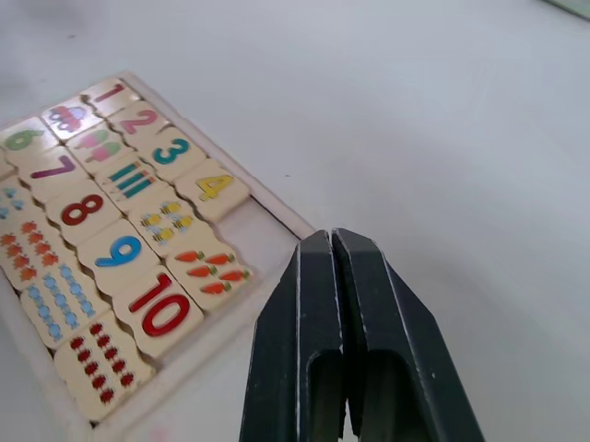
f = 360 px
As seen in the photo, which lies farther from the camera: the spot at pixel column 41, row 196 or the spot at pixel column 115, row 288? The spot at pixel column 41, row 196
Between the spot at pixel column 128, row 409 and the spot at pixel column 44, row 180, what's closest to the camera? The spot at pixel column 128, row 409
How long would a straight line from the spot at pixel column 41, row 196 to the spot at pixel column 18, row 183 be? 2cm
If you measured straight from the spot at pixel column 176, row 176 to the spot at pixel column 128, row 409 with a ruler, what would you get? 11cm
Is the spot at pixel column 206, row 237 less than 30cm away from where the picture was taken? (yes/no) Yes
